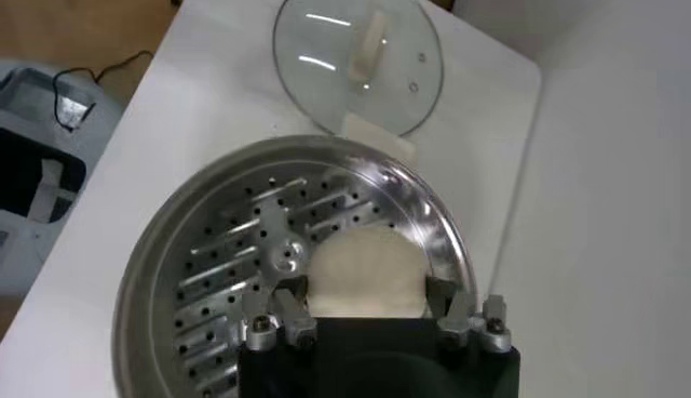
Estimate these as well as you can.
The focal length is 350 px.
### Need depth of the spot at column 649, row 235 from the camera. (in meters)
0.378 meters.

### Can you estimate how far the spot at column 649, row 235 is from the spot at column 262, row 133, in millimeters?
487 millimeters.

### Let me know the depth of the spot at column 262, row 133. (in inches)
20.1 inches.

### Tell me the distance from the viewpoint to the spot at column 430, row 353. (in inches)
5.7 inches.

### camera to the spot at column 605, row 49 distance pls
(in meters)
0.546 meters.

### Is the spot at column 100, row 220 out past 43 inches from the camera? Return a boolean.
False

